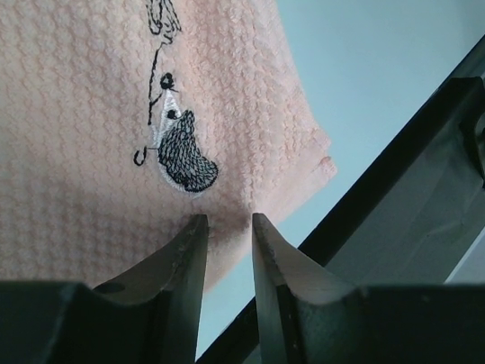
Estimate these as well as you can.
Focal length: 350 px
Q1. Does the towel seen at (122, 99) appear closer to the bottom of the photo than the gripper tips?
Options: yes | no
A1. no

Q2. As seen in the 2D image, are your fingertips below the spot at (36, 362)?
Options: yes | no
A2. no

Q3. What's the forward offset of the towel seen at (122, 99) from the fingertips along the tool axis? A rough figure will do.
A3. 2 centimeters.

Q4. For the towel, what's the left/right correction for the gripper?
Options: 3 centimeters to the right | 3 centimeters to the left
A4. 3 centimeters to the left

